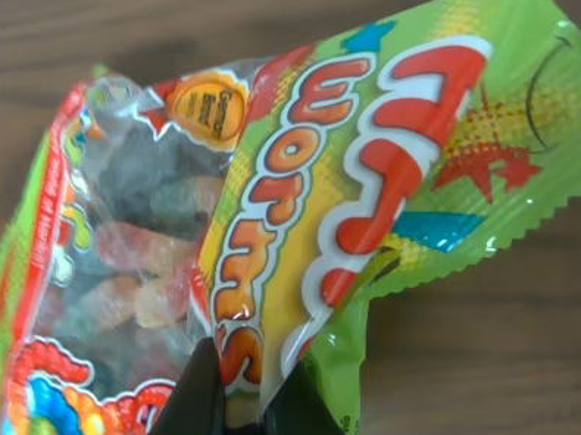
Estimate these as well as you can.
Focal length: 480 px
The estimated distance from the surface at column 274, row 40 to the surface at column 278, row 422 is 0.123 metres.
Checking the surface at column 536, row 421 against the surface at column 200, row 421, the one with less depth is the surface at column 200, row 421.
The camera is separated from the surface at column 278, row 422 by 0.064 metres.
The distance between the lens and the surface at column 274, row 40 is 0.153 metres.
